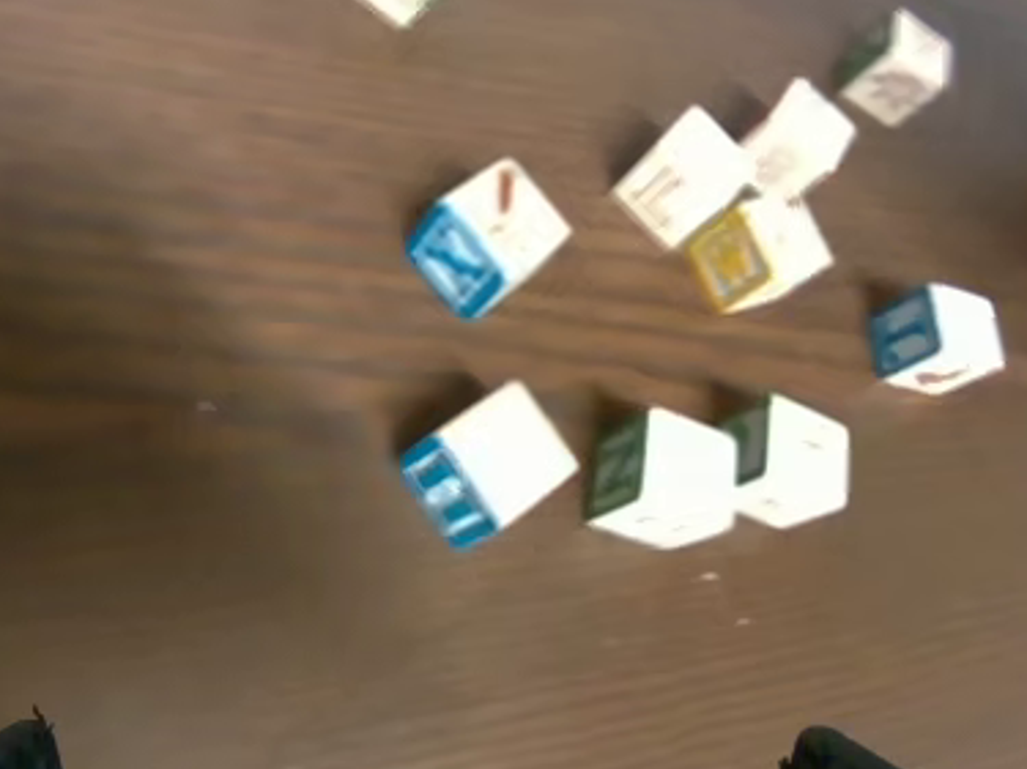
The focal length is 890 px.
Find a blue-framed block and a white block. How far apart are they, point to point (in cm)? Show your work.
Blue-framed block: pixel (436, 483), depth ≈ 24.0 cm
White block: pixel (694, 171), depth ≈ 30.0 cm
Gap across the image ≈ 13.7 cm
Depth gap = 30.0 − 24.0 = 6.0 cm
Distance = √(gap across the image² + depth gap²) = √(13.7² + 6.0²) = 15.0 cm
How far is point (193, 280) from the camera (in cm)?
24.6
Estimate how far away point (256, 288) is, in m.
0.253
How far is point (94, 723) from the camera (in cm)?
20.2
